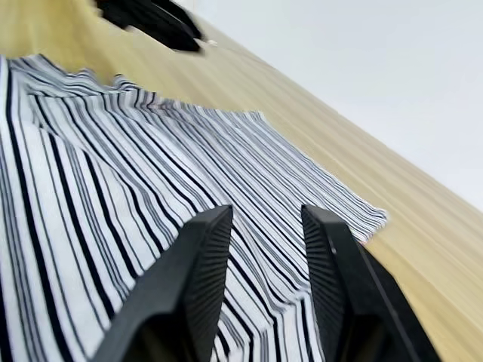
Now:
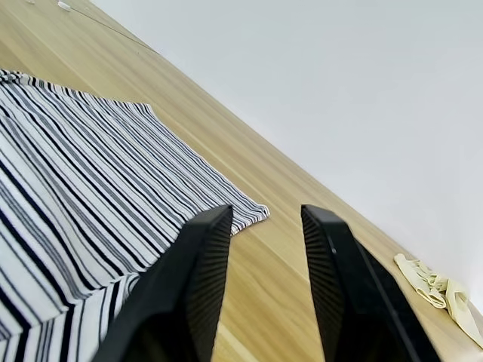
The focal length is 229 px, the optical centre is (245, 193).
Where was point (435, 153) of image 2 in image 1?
out of view
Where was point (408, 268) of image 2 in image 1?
out of view
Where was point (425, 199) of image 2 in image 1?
out of view
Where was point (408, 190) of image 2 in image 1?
out of view
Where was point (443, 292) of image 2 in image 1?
out of view
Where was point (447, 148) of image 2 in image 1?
out of view
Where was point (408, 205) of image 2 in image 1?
out of view
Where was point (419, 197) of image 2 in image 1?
out of view
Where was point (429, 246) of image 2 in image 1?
out of view
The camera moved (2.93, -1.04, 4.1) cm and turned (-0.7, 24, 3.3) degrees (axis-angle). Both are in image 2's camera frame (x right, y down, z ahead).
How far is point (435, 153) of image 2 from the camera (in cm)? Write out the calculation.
Match in image 1: out of view, so can't triangulate
Depth ≈ 58.6 cm
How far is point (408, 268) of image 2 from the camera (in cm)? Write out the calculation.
Match in image 1: out of view, so can't triangulate
Depth ≈ 53.9 cm
